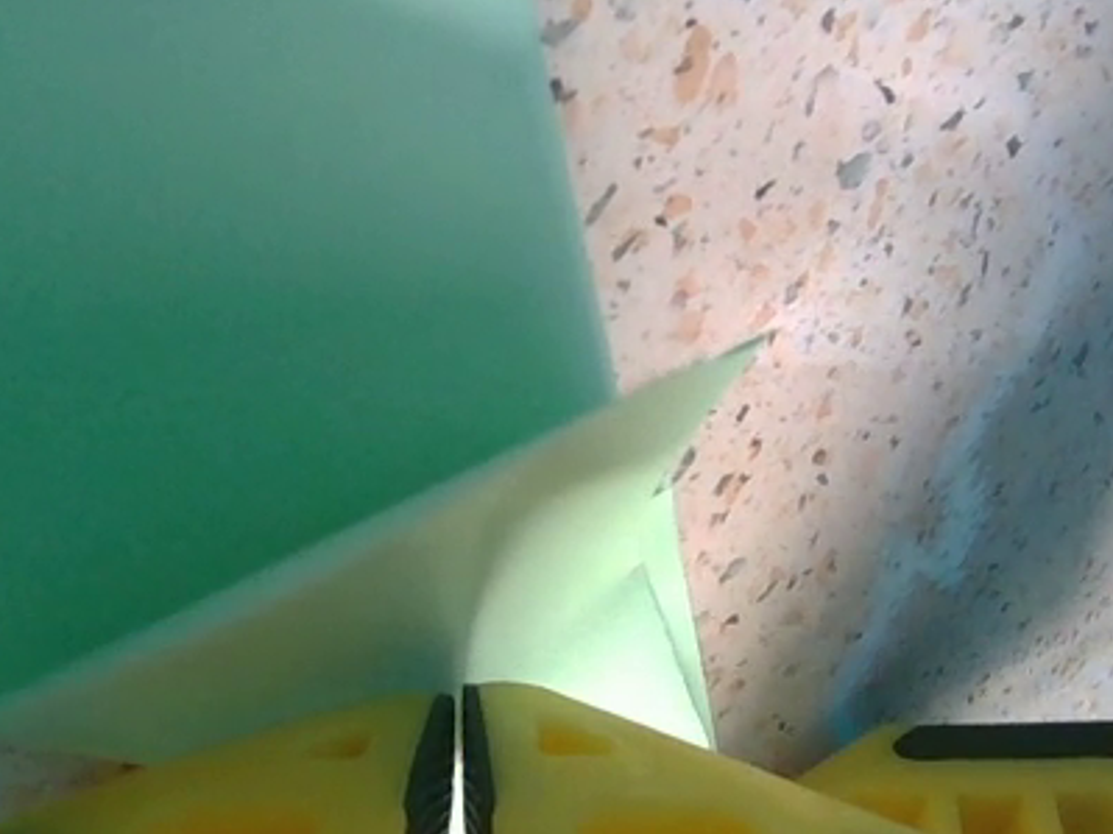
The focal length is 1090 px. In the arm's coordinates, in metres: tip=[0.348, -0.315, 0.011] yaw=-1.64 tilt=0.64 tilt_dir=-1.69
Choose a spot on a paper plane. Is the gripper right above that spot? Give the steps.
Paper plane: at (15, 138)
Spot straight below the gripper: (440, 722)
Gap right in the image ≈ -0.026 m
Gap up in the image ≈ 0.057 m
Image right, in the arm's axes = (cos(yaw), sin(yaw)) = (cos(-1.64), sin(-1.64)) = (-0.069, -0.998)
Image up, in the arm's axes = (-sin(yaw), cos(yaw)) = (0.998, -0.069)
Move = gap right × image right + gap up × image up = -0.026 × (-0.069, -0.998) + 0.057 × (0.998, -0.069) = (0.059, 0.022) m
Target = tip + move = (0.348, -0.315) + (0.059, 0.022) = (0.407, -0.293) m
Length of the move = √(0.059² + 0.022²) = 0.063 m
Lined up (within 0.02 m)? 0.063 ≥ 0.02, so no
